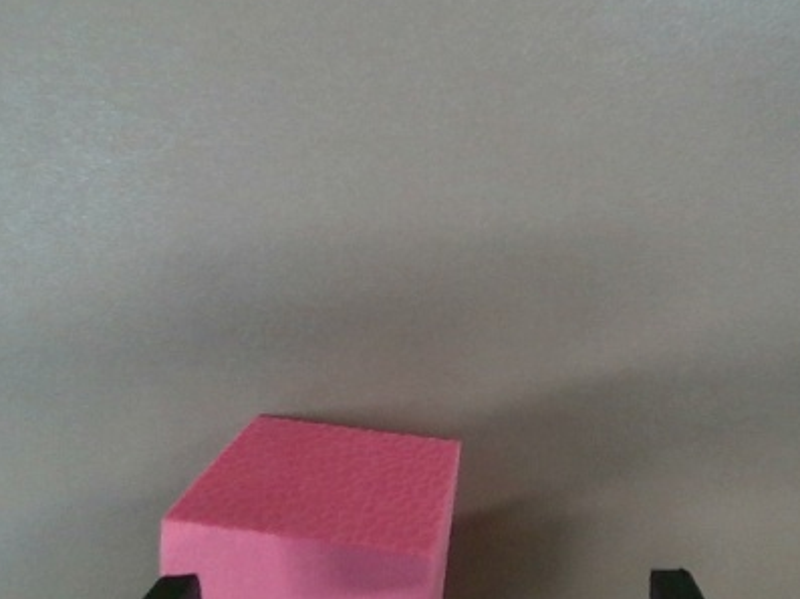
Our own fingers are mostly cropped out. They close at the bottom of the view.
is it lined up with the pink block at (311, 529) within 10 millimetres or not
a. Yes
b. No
b
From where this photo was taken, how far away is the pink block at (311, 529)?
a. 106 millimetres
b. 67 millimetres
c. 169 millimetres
c
